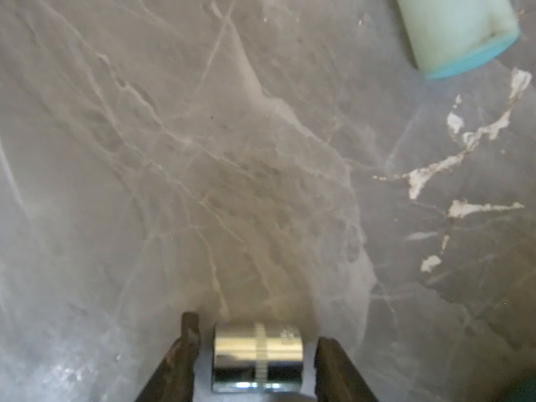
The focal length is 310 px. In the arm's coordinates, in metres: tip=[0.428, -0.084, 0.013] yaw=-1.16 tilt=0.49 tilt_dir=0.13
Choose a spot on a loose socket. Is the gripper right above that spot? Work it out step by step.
Loose socket: pixel (258, 356)
Going straight down, the gripper lands at: (250, 356)
Offset right in the image: about 0.002 m
Offset up in the image: about 0.004 m
Image right, in the arm's axes = (cos(yaw), sin(yaw)) = (cos(-1.16), sin(-1.16)) = (0.399, -0.917)
Image up, in the arm's axes = (-sin(yaw), cos(yaw)) = (0.917, 0.399)
Move = offset right * image right + offset up * image up = 0.002 * (0.399, -0.917) + 0.004 * (0.917, 0.399) = (0.004, 0.000) m
Goal = tip + move = (0.428, -0.084) + (0.004, 0.000) = (0.432, -0.084) m
Length of the move = sqrt(0.004^2 + 0.000^2) = 0.004 m
Lined up (within 0.02 m)? 0.004 < 0.02, so yes
